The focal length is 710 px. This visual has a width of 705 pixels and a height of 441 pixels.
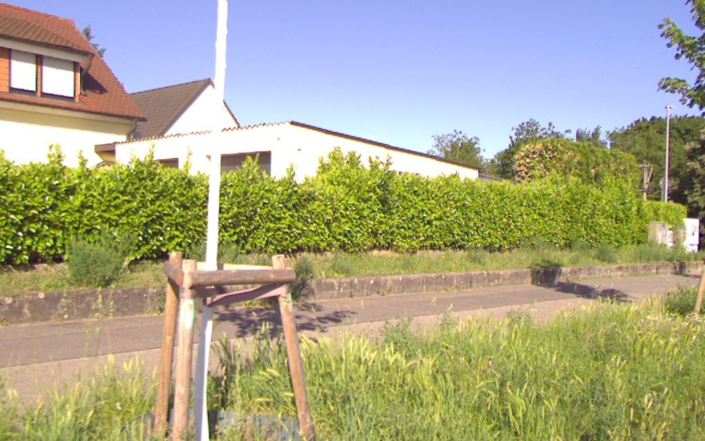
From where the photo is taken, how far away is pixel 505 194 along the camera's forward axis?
18953mm

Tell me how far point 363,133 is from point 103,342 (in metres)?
11.0

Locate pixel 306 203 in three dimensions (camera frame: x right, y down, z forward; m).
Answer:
(-0.86, -0.30, 13.28)

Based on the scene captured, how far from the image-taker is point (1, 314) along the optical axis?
7.75m

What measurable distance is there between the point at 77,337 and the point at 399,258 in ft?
25.9

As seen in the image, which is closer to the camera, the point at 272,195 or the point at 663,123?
the point at 272,195

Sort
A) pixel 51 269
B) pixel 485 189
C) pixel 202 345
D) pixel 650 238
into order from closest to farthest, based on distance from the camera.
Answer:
1. pixel 202 345
2. pixel 51 269
3. pixel 485 189
4. pixel 650 238

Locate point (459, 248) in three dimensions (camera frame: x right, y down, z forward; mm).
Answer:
(2593, 677, 17640)

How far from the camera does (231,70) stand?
388cm

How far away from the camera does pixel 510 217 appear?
62.9 feet

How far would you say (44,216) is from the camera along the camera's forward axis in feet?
30.7

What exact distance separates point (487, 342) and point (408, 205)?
360 inches

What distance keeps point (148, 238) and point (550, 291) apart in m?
7.99

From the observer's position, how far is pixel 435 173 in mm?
17311

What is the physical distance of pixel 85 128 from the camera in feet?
66.1

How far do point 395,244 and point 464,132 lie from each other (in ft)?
173

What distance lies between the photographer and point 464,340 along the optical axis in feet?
21.7

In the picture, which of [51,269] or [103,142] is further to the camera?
[103,142]

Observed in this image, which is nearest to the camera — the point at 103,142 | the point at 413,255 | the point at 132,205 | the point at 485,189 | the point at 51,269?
the point at 51,269

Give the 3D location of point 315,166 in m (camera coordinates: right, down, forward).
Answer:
(-0.83, -1.14, 15.85)

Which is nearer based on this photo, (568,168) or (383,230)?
(383,230)

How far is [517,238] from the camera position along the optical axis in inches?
784

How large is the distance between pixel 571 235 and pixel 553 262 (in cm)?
498
